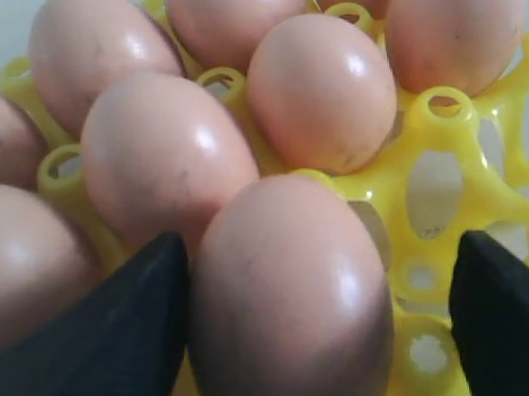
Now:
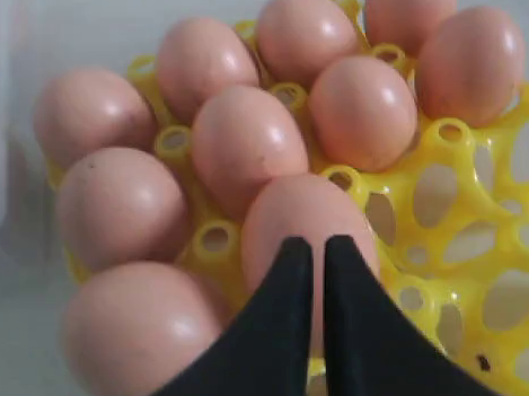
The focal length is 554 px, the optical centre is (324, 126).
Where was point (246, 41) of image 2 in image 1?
[157, 19]
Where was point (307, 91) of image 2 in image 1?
[244, 74]
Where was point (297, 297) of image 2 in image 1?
on the gripper
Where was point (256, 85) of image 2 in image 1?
[173, 74]
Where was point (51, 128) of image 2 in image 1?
out of view
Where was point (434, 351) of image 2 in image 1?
on the gripper
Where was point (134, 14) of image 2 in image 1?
[27, 12]
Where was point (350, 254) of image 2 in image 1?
on the gripper
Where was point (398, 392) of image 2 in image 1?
on the gripper
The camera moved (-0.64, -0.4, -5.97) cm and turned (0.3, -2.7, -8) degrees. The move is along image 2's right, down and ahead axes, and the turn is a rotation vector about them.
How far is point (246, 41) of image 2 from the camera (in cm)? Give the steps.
Same point in image 1: (157, 19)
Lens distortion: small
Without the rotation = (157, 19) rotated by (-0.3, 2.7, 8) degrees = (201, 3)
Parallax in x = 201 - 246 = -45 px
Pixels from centre = 201 - 324 = -123 px
Depth = (focal length × move right - pixels from centre × move ahead) / parallax = (554 × (-0.64) - (-123) × (-5.97)) / (-45) = (-354.56 - 734.31) / (-45) = -1088.87 / (-45) = 24.2 cm
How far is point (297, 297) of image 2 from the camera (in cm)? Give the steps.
Same point in image 1: it moves with the camera, so can't triangulate
Estimated depth ≈ 8.9 cm
